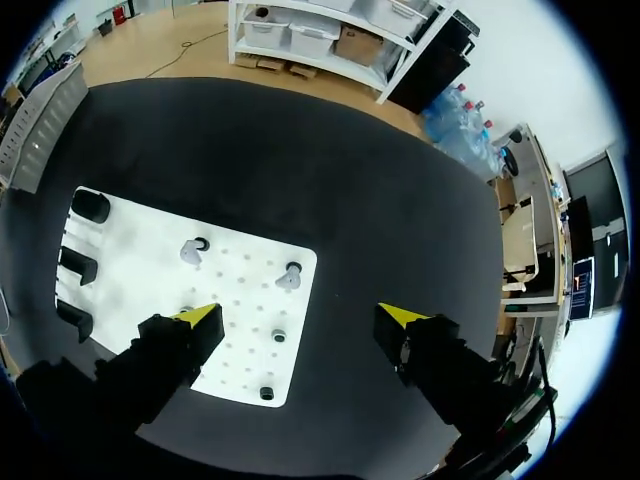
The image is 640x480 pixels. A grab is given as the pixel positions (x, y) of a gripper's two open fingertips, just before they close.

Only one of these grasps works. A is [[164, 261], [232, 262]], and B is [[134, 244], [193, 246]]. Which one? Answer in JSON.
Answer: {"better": "A", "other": "finger_hits_object"}

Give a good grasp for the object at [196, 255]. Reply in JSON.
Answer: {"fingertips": [[166, 255], [228, 251]]}

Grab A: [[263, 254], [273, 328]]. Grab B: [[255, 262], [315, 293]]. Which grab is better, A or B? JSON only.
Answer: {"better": "B", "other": "slips"}

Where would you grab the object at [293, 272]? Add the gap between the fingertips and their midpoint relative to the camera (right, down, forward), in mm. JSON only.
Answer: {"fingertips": [[281, 299], [288, 252]], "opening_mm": 38, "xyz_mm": [-18, 34, 165]}

